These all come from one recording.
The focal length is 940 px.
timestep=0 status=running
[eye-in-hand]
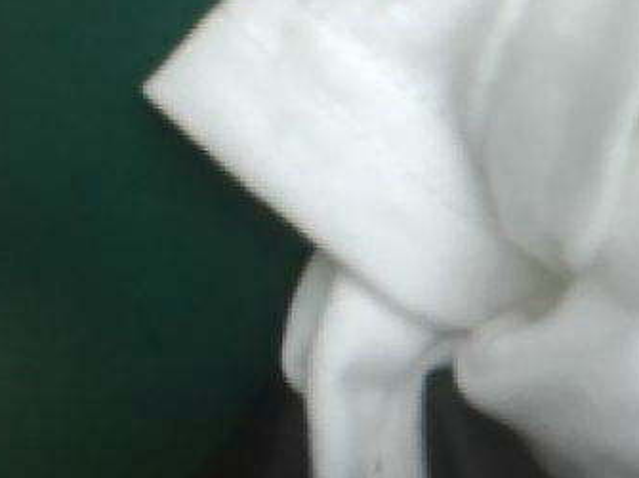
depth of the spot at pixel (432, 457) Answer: It's 10.3 centimeters away.
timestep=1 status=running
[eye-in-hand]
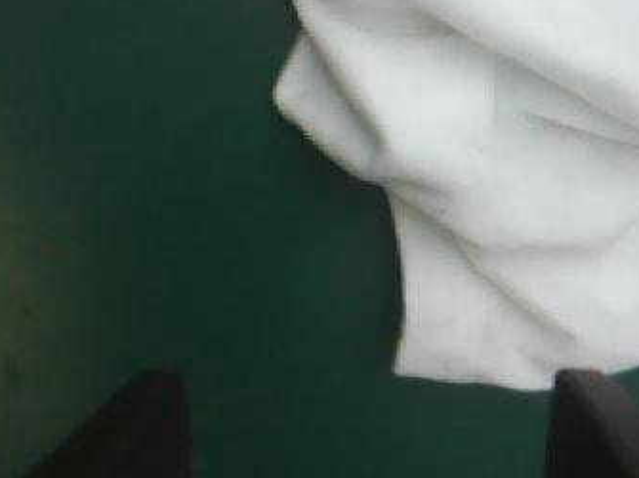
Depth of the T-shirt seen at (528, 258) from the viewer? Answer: 24.7 centimeters from the camera.
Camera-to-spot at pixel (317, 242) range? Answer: Around 24.4 centimeters.
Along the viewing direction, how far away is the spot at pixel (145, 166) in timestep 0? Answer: I'd estimate 10.2 centimeters.
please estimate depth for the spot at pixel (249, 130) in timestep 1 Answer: Roughly 23.8 centimeters.
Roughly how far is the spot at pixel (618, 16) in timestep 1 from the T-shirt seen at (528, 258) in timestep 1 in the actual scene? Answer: Around 6.7 centimeters.
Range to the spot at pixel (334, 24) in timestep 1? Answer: Roughly 23.4 centimeters.
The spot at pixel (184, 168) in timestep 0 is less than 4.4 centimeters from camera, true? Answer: nope
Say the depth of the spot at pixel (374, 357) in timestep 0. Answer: The depth is 10.4 centimeters.
